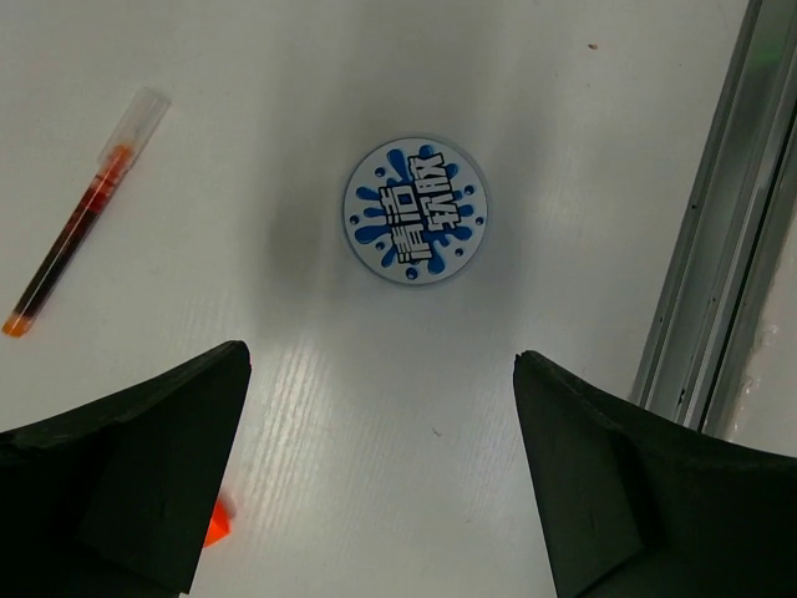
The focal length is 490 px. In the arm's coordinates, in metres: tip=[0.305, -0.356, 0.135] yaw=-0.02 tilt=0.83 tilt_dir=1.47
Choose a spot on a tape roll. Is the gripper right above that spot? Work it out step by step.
Tape roll: pixel (415, 211)
Where the gripper would land: (368, 322)
Error right in the picture ≈ 0.017 m
Error up in the picture ≈ 0.052 m
Picture right, in the arm's axes = (cos(yaw), sin(yaw)) = (cos(-0.02), sin(-0.02)) = (1.000, -0.020)
Picture up, in the arm's axes = (-sin(yaw), cos(yaw)) = (0.020, 1.000)
Move = error right × picture right + error up × picture up = 0.017 × (1.000, -0.020) + 0.052 × (0.020, 1.000) = (0.018, 0.052) m
Goal = tip + move = (0.305, -0.356) + (0.018, 0.052) = (0.323, -0.304) m
Distance to move = √(0.018² + 0.052²) = 0.055 m
Lined up (within 0.02 m)? 0.055 ≥ 0.02, so no
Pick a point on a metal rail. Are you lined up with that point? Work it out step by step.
Metal rail: pixel (716, 249)
Where the gripper would land: (368, 322)
Error right in the picture ≈ 0.207 m
Error up in the picture ≈ 0.043 m
Picture right, in the arm's axes = (cos(yaw), sin(yaw)) = (cos(-0.02), sin(-0.02)) = (1.000, -0.020)
Picture up, in the arm's axes = (-sin(yaw), cos(yaw)) = (0.020, 1.000)
Move = error right × picture right + error up × picture up = 0.207 × (1.000, -0.020) + 0.043 × (0.020, 1.000) = (0.208, 0.039) m
Goal = tip + move = (0.305, -0.356) + (0.208, 0.039) = (0.513, -0.317) m
Distance to move = √(0.208² + 0.039²) = 0.212 m
Lined up (within 0.02 m)? 0.212 ≥ 0.02, so no
